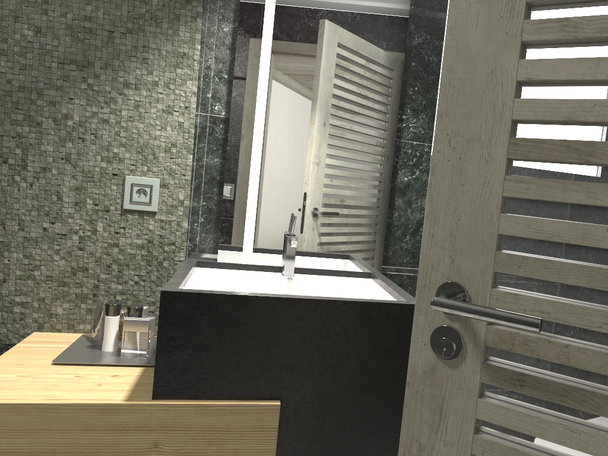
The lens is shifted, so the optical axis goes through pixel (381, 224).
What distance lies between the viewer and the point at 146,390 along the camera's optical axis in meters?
1.56

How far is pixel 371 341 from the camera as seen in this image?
1650 millimetres

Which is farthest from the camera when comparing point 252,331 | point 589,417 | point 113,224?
point 113,224

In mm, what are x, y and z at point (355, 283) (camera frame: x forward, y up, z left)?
(2084, -239, 107)

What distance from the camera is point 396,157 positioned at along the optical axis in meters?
2.26

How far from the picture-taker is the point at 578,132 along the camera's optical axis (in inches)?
33.5

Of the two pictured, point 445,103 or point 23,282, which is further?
point 23,282

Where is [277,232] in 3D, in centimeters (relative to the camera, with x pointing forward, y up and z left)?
(211, -3, 42)

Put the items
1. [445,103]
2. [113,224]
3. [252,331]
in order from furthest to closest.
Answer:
1. [113,224]
2. [252,331]
3. [445,103]

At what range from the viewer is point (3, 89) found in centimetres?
188

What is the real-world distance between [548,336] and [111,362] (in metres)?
1.48

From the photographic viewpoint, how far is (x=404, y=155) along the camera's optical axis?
226cm

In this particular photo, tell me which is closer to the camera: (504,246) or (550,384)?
(550,384)

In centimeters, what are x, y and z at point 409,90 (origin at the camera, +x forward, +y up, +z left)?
(224, 58, -12)

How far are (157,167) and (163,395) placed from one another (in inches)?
36.2

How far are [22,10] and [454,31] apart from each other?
69.4 inches

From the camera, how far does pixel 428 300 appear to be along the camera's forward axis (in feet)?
3.15

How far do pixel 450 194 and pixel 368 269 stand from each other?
132 centimetres

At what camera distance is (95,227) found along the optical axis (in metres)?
1.99

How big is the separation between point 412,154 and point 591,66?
146cm

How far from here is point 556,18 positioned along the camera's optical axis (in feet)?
2.78

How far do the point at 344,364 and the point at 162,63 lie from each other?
1.33 m
